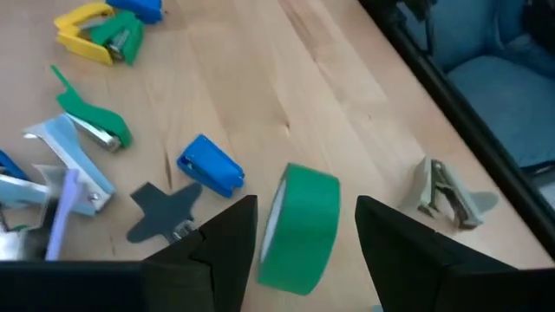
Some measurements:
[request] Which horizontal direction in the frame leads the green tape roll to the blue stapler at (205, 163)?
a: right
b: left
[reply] b
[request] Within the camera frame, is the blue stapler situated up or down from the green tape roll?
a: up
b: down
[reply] a
